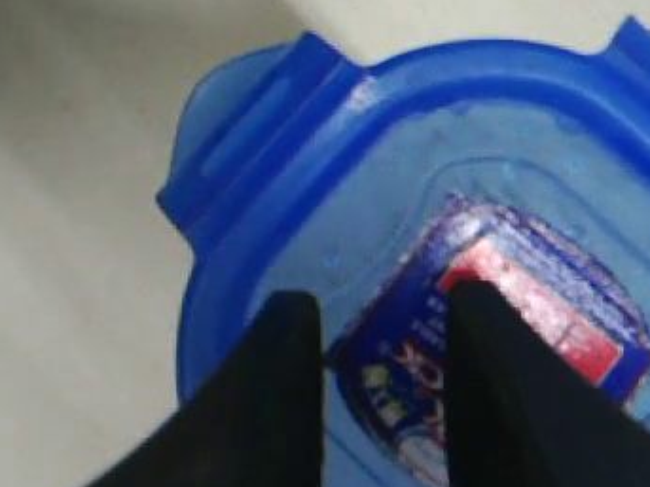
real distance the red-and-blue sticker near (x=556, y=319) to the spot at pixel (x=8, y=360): 21.8 cm
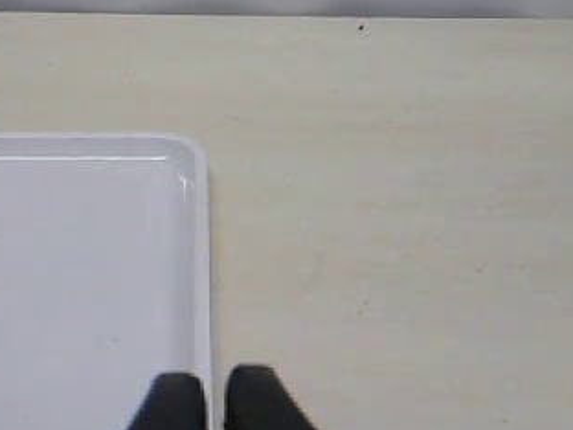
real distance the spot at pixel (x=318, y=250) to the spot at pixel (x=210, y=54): 25.3 cm
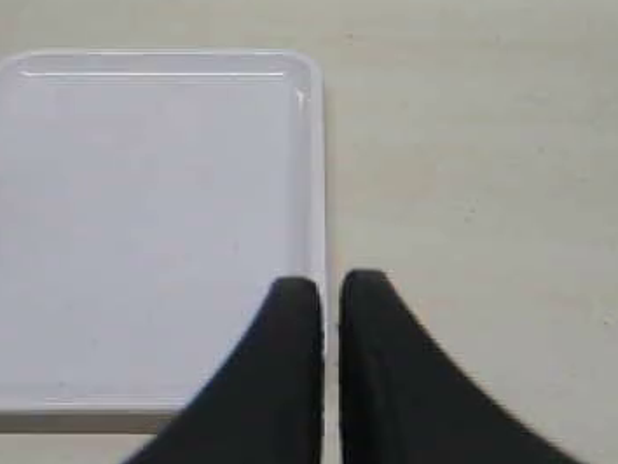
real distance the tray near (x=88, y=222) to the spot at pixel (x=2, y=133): 8.8 cm
